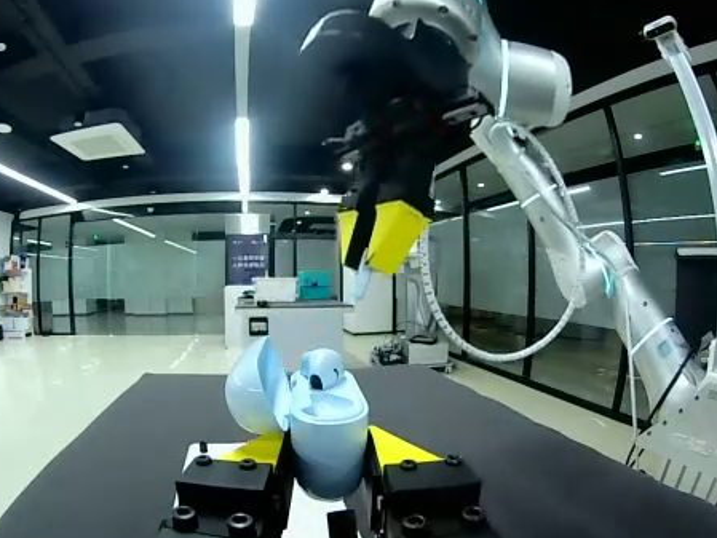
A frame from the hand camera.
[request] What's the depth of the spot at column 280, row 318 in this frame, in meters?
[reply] 2.497 meters.
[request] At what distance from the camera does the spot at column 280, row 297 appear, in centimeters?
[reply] 282.4 centimeters.
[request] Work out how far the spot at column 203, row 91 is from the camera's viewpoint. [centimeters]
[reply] 276.4 centimeters.
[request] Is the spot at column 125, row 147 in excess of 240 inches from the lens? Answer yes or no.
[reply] No.
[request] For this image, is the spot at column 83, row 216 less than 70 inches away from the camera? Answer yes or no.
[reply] No.
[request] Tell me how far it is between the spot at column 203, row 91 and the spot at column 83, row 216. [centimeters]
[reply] 358.2 centimeters.
